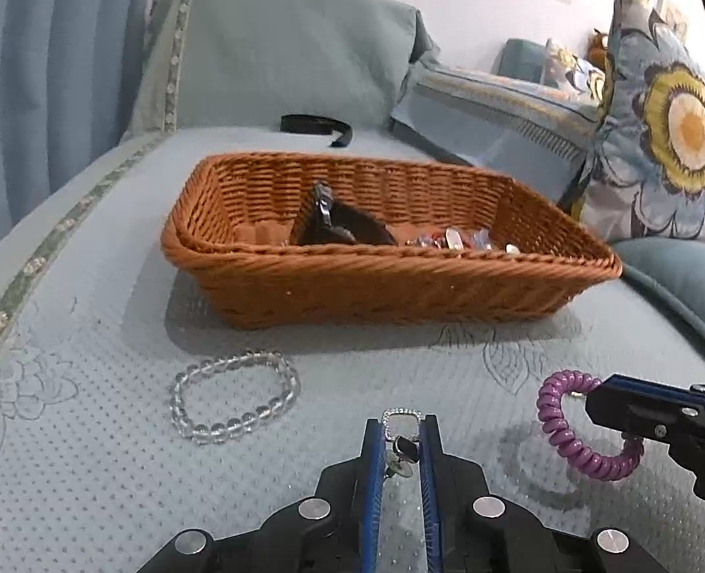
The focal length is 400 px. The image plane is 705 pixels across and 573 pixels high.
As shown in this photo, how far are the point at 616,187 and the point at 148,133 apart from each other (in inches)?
41.16

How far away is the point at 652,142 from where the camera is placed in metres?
0.371

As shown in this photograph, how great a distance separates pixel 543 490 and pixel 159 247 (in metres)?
0.316

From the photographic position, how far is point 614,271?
0.224m

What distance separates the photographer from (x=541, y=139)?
1.866ft

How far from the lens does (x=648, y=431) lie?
112mm

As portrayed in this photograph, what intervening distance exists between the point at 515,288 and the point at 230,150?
1.937 ft

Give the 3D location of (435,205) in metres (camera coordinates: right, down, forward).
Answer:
(0.077, -0.077, 0.366)

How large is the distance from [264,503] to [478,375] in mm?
134

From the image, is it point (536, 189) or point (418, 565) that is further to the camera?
point (536, 189)

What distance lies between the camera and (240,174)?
1.054 feet

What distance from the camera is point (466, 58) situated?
126.0cm

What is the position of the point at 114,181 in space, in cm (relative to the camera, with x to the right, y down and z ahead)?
(-34.2, -15.7, 48.6)

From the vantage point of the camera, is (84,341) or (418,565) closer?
(418,565)

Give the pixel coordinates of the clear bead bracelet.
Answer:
(235, 397)

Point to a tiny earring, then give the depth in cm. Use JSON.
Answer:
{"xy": [401, 430], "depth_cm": 12.0}

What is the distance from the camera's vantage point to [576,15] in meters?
1.198

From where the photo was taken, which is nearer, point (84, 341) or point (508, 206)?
point (84, 341)

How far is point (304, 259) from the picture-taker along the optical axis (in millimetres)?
177
